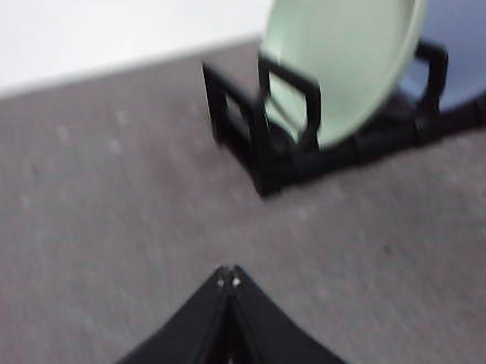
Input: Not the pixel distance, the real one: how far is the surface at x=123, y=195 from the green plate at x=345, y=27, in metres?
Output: 0.226 m
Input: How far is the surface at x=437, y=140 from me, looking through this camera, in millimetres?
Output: 421 mm
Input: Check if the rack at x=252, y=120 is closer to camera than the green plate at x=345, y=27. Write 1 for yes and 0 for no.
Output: 1
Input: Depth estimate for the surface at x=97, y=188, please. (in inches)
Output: 16.6 in
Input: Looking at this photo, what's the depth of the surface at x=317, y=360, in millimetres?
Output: 85 mm
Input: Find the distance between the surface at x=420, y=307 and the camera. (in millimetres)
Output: 273 mm
